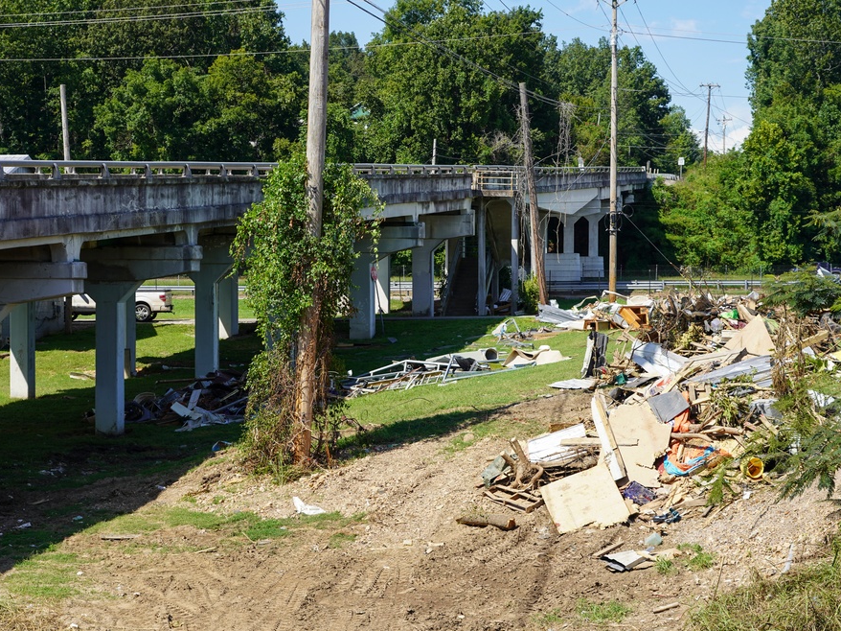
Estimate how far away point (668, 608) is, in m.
11.76
